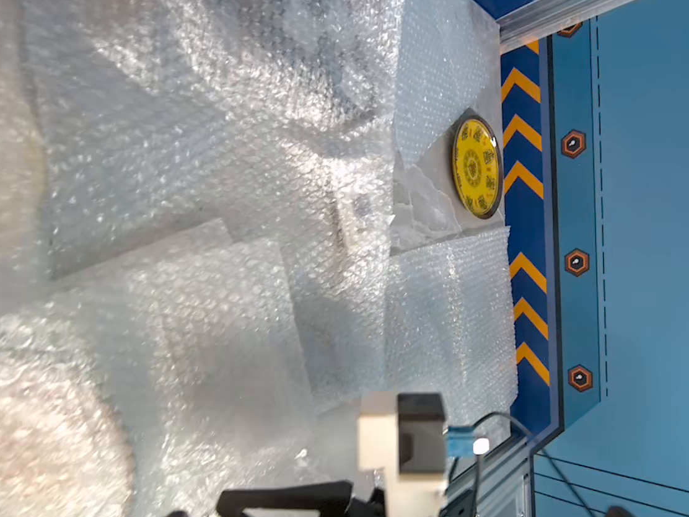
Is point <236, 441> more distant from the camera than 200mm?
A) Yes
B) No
A
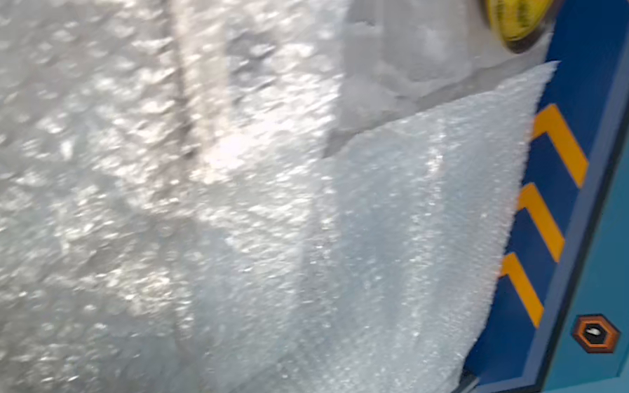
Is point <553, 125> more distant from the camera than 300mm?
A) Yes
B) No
A
